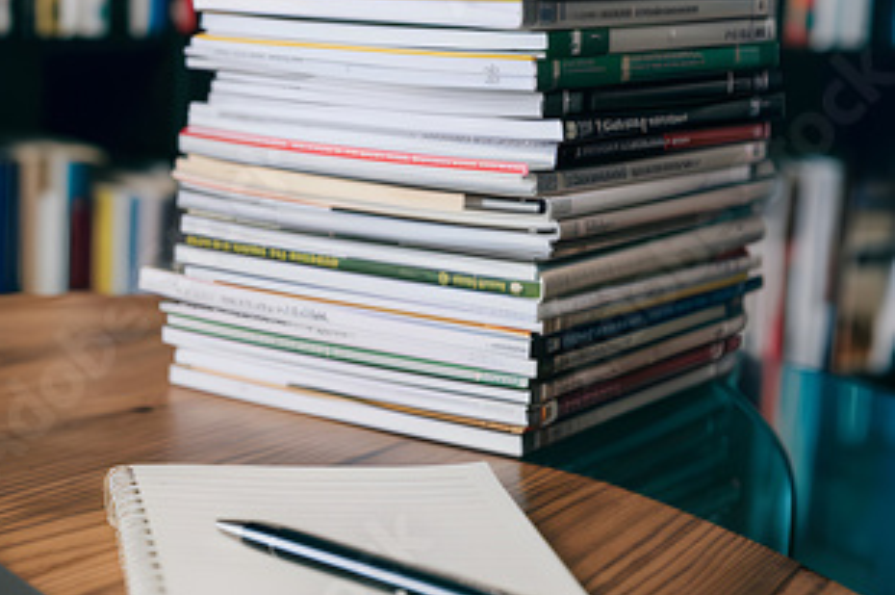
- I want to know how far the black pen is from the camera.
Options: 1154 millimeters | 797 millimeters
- 797 millimeters
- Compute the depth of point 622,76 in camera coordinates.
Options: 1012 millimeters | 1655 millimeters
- 1012 millimeters
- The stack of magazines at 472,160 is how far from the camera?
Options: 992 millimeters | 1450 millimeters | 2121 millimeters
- 992 millimeters
